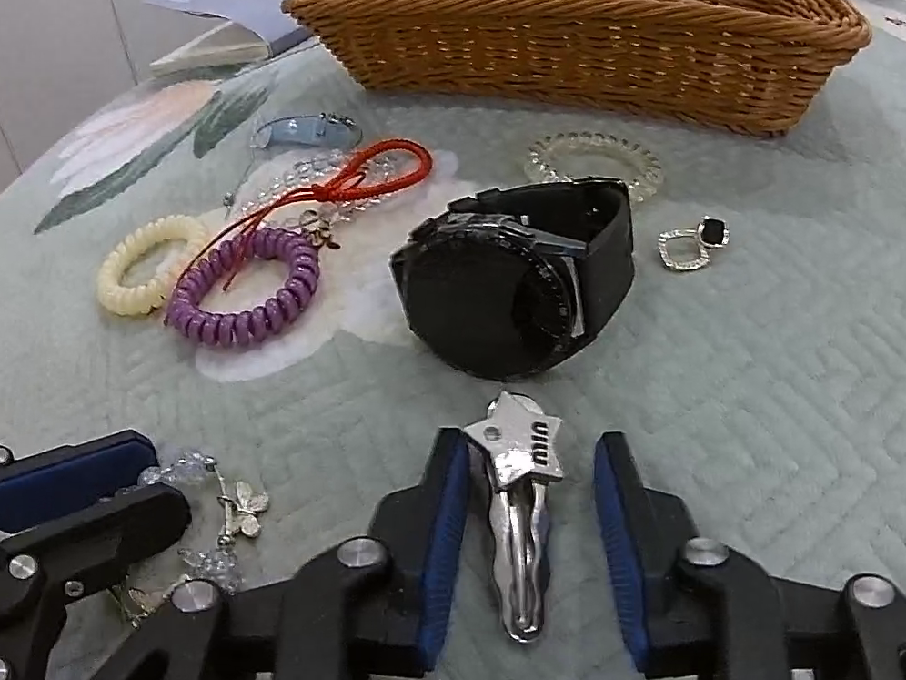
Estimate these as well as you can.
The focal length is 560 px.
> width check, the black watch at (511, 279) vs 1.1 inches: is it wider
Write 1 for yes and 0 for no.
1
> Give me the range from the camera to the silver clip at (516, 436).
12.1 centimetres
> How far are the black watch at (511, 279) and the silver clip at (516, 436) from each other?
3.6 centimetres
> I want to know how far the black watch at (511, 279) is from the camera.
13.0 centimetres
